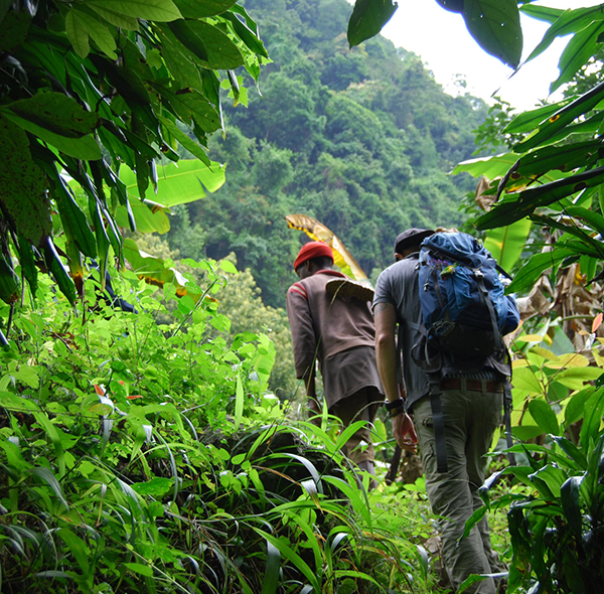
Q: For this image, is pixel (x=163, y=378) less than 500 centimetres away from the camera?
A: Yep
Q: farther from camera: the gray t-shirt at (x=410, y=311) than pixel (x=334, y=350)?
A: Nope
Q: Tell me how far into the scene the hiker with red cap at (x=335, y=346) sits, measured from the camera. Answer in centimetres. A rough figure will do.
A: 469
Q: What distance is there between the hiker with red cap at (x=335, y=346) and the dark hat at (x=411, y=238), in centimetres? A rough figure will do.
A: 80
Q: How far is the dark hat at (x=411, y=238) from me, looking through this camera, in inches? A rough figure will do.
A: 167
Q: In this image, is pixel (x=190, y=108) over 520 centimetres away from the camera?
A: Nope
